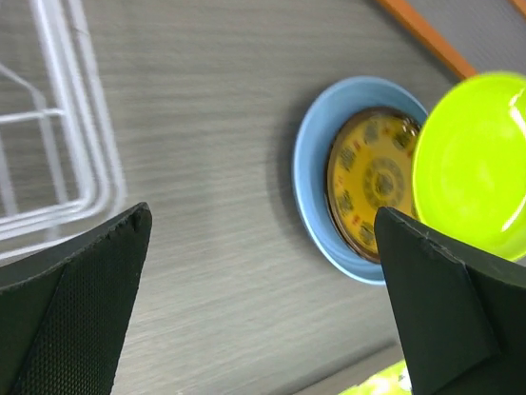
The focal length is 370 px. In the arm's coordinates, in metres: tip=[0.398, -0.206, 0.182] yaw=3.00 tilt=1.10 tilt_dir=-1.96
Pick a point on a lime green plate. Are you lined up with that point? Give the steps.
Lime green plate: at (498, 126)
Going straight down, the gripper lands at: (175, 222)
Error right in the image ≈ 0.230 m
Error up in the image ≈ 0.076 m
Image right, in the arm's axes = (cos(yaw), sin(yaw)) = (cos(3.00), sin(3.00)) = (-0.990, 0.141)
Image up, in the arm's axes = (-sin(yaw), cos(yaw)) = (-0.141, -0.990)
Move = error right × image right + error up × image up = 0.230 × (-0.990, 0.141) + 0.076 × (-0.141, -0.990) = (-0.238, -0.043) m
Goal = tip + move = (0.398, -0.206) + (-0.238, -0.043) = (0.160, -0.249) m
Distance to move = √((-0.238)² + (-0.043)²) = 0.242 m
Lined up (within 0.02 m)? 0.242 ≥ 0.02, so no
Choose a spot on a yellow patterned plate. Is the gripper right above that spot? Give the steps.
Yellow patterned plate: at (370, 159)
Going straight down, the gripper lands at: (175, 222)
Error right in the image ≈ 0.183 m
Error up in the image ≈ 0.062 m
Image right, in the arm's axes = (cos(yaw), sin(yaw)) = (cos(3.00), sin(3.00)) = (-0.990, 0.141)
Image up, in the arm's axes = (-sin(yaw), cos(yaw)) = (-0.141, -0.990)
Move = error right × image right + error up × image up = 0.183 × (-0.990, 0.141) + 0.062 × (-0.141, -0.990) = (-0.190, -0.036) m
Goal = tip + move = (0.398, -0.206) + (-0.190, -0.036) = (0.208, -0.242) m
Distance to move = √((-0.190)² + (-0.036)²) = 0.193 m
Lined up (within 0.02 m)? 0.193 ≥ 0.02, so no
